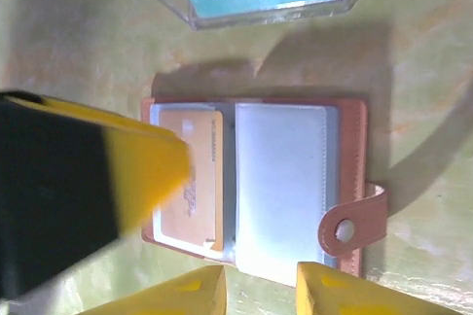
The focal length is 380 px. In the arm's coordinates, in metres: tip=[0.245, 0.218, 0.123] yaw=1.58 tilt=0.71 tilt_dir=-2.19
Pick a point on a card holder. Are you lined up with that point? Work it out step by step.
Card holder: at (282, 182)
Going straight down, the gripper lands at: (372, 210)
Gap right in the image ~ -0.052 m
Gap up in the image ~ 0.006 m
Image right, in the arm's axes = (cos(yaw), sin(yaw)) = (cos(1.58), sin(1.58)) = (-0.009, 1.000)
Image up, in the arm's axes = (-sin(yaw), cos(yaw)) = (-1.000, -0.009)
Move = gap right * image right + gap up * image up = -0.052 * (-0.009, 1.000) + 0.006 * (-1.000, -0.009) = (-0.006, -0.052) m
Goal = tip + move = (0.245, 0.218) + (-0.006, -0.052) = (0.239, 0.166) m
Distance to move = sqrt((-0.006)**2 + (-0.052)**2) = 0.052 m
Lined up (within 0.02 m)? 0.052 >= 0.02, so no
